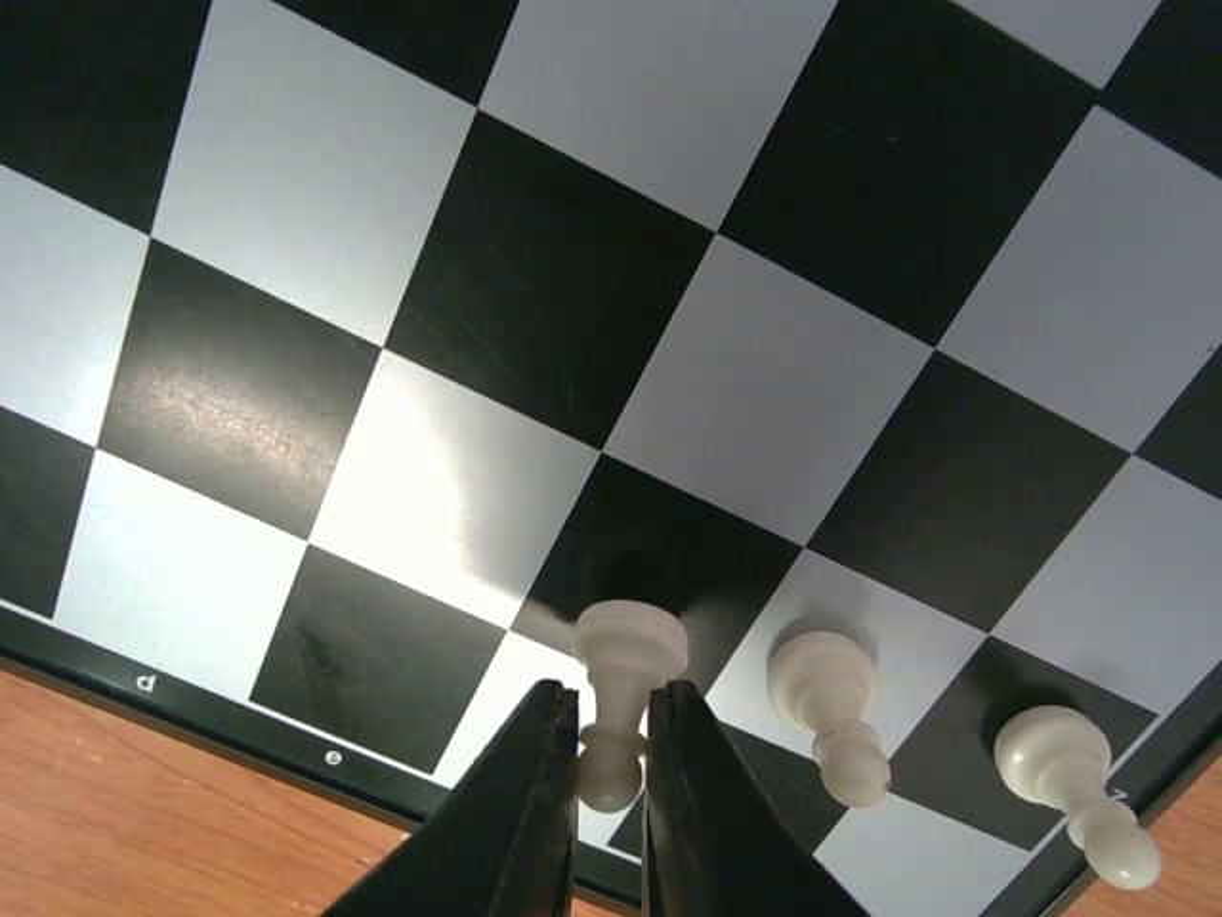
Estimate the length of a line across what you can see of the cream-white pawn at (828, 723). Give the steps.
Real size ≈ 2.4 cm
Endpoints: (816, 633), (839, 802)
Size in pixels = √((839 - 816)² + (802 - 633)²) = 171 px
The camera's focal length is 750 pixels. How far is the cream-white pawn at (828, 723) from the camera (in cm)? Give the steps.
Distance = focal length × real size / size in pixels = 750 × 2.4 / 171 = 10.5 cm
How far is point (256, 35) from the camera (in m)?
0.085
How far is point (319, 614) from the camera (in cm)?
11.1
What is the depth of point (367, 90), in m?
0.086
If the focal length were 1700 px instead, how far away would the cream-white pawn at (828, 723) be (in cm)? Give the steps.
Distance = focal length × real size / size in pixels = 1700 × 2.4 / 171 = 23.9 cm
